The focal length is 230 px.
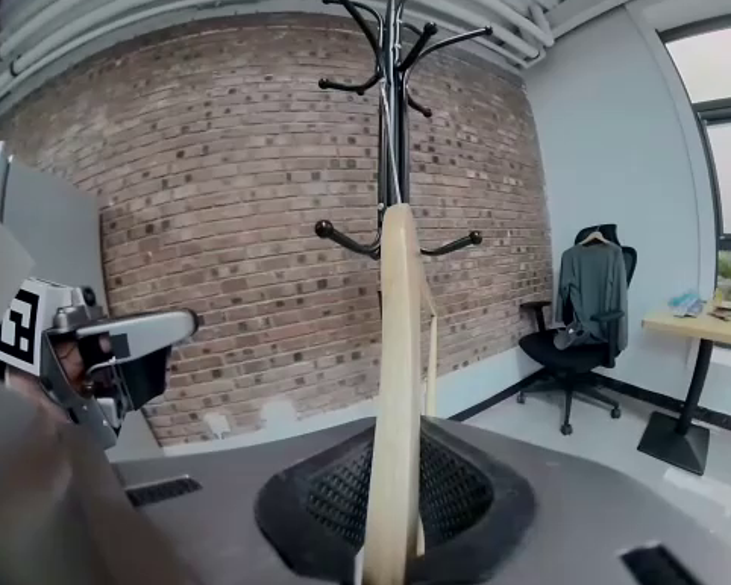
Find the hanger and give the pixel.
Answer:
(396, 391)

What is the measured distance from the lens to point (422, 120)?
1039mm

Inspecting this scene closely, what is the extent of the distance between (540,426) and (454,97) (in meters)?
2.08

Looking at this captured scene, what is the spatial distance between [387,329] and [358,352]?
1.01m

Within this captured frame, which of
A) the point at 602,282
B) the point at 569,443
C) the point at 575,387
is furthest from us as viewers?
the point at 575,387

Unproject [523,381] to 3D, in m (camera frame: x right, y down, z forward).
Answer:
(1.159, 0.675, 1.380)

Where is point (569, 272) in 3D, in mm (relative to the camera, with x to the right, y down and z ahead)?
(1360, -147, 1167)

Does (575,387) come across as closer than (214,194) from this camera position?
No

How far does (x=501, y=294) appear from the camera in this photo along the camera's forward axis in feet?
4.28

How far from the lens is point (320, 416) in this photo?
1.05 metres

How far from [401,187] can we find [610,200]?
1677 millimetres

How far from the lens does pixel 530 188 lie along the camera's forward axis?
4.310ft

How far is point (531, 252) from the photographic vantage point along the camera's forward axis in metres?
1.36

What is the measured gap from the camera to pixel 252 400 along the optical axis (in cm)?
95.2

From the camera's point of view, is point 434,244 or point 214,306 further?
point 434,244

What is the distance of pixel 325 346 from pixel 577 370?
4.130 feet

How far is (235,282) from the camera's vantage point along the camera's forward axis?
2.960ft

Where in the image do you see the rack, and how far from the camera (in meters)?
[395,88], 0.321 meters

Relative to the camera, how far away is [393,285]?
4.09 inches
